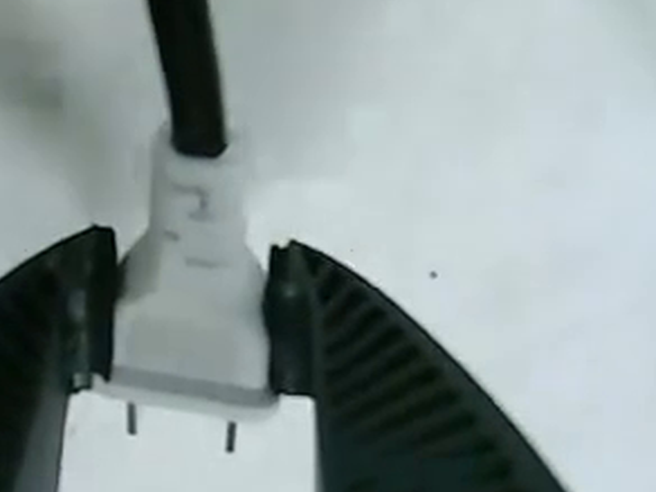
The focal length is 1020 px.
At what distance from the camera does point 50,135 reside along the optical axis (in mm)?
127

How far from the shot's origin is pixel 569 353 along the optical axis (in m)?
0.154

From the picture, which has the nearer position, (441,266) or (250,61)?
(250,61)

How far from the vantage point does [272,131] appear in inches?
5.08

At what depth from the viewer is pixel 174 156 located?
0.112 meters

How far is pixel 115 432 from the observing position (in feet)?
0.520

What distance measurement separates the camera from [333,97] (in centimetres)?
12.7

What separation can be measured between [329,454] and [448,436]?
11 millimetres

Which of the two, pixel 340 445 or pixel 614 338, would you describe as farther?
pixel 614 338

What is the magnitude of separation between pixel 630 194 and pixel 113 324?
69 mm

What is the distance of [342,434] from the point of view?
9.9 centimetres

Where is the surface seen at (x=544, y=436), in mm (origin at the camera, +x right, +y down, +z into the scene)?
(32, 28, 163)

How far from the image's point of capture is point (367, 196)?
5.36 inches

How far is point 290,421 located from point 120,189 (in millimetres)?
47

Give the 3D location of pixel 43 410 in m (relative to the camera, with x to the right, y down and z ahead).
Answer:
(-0.027, 0.016, 0.098)

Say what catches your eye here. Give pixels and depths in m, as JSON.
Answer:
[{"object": "white two-prong plug", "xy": [198, 326], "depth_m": 0.117}]

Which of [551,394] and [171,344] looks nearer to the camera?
[171,344]
